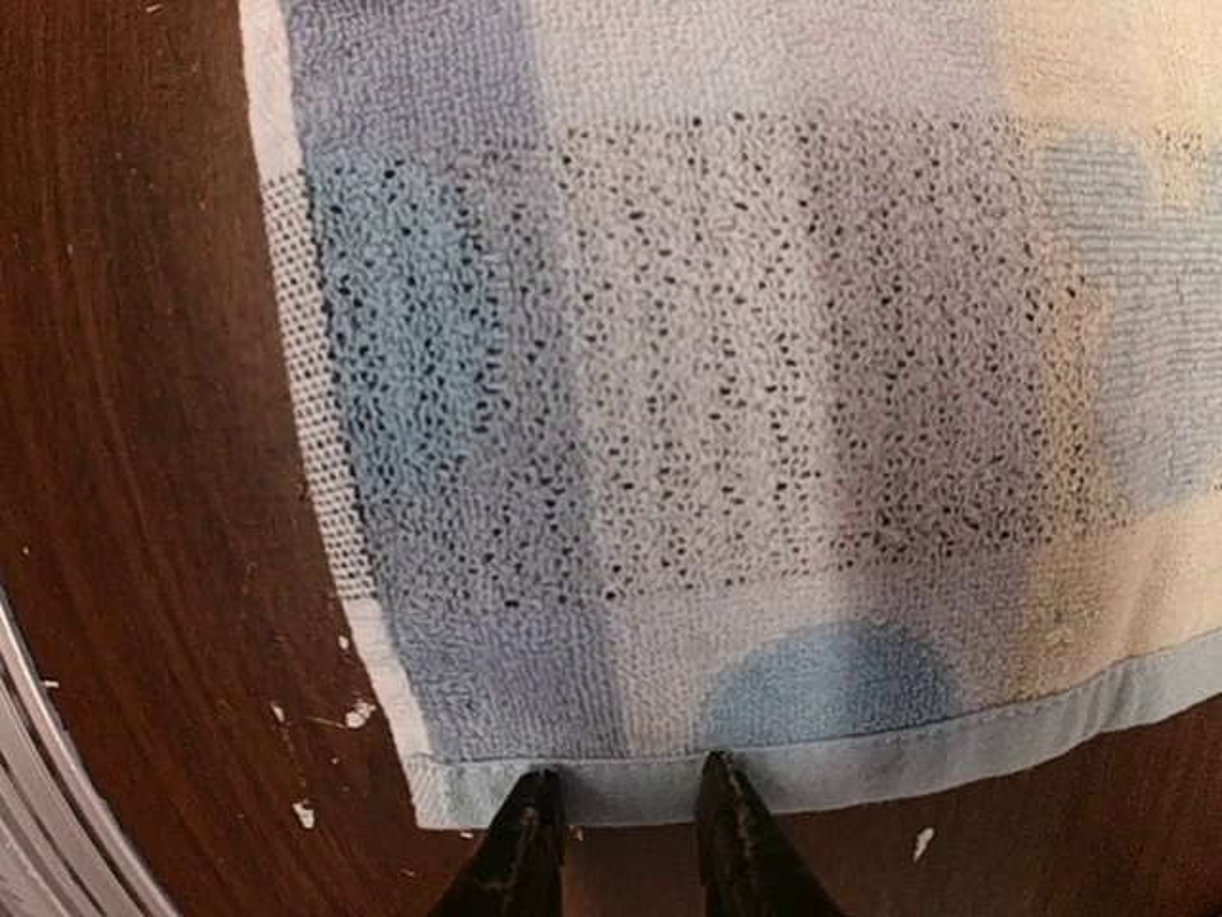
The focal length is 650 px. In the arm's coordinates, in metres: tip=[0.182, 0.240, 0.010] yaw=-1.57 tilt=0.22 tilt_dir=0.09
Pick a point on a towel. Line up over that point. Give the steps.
Towel: pixel (753, 352)
Where the gripper would land: (631, 792)
Offset right in the image ≈ 0.017 m
Offset up in the image ≈ 0.068 m
Image right, in the arm's axes = (cos(yaw), sin(yaw)) = (cos(-1.57), sin(-1.57)) = (0.001, -1.000)
Image up, in the arm's axes = (-sin(yaw), cos(yaw)) = (1.000, 0.001)
Move = offset right × image right + offset up × image up = 0.017 × (0.001, -1.000) + 0.068 × (1.000, 0.001) = (0.068, -0.017) m
New position = tip + move = (0.182, 0.240) + (0.068, -0.017) = (0.250, 0.223) m
Length of the move = √(0.068² + (-0.017)²) = 0.070 m
Lined up already (within 0.02 m)? 0.070 ≥ 0.02, so no
